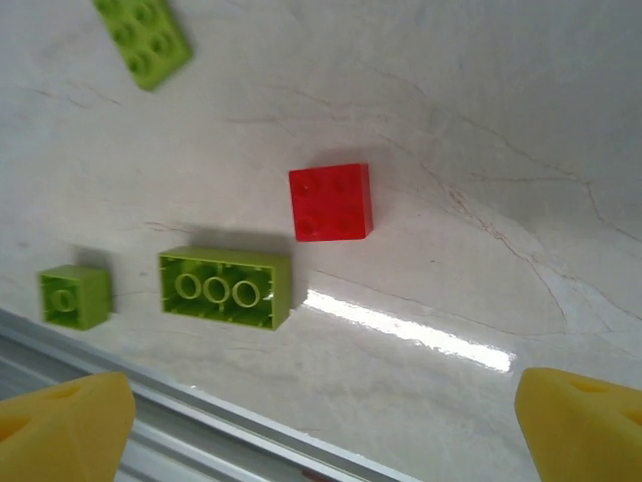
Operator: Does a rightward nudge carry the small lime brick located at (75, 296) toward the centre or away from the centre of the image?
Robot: toward the centre
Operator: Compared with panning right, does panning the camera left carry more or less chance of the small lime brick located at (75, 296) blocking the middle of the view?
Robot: more
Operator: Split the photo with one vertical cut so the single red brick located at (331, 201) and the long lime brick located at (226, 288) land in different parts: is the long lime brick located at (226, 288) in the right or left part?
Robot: left
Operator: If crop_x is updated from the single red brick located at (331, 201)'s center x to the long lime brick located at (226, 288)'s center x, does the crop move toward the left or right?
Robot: left
